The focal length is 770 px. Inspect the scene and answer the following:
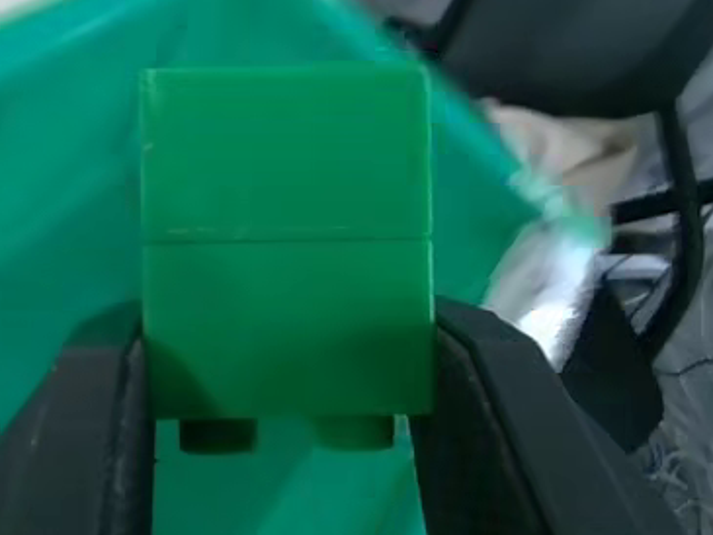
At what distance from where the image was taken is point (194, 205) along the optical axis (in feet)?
0.28

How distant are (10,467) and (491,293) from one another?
222 millimetres

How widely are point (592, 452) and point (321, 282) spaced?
3.3 cm

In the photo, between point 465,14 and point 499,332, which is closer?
point 499,332

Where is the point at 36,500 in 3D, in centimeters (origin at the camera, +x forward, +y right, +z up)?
(5.7, -2.5, -1.8)

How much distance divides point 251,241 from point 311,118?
0.02 meters

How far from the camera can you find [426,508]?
0.291ft

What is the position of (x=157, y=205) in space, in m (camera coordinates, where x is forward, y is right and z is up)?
(0.084, -0.022, 0.007)

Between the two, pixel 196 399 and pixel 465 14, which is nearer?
pixel 196 399

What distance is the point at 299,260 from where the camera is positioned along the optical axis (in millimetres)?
85

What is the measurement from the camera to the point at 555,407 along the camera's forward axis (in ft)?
0.23

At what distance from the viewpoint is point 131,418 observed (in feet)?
0.23

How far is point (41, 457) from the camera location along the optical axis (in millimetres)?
61

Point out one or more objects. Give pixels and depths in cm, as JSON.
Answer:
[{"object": "green block", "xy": [286, 231], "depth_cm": 8.6}]

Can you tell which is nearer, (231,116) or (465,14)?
(231,116)

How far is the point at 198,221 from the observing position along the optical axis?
8.5 centimetres

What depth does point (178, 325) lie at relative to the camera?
83 millimetres

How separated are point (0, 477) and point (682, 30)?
41.61 inches
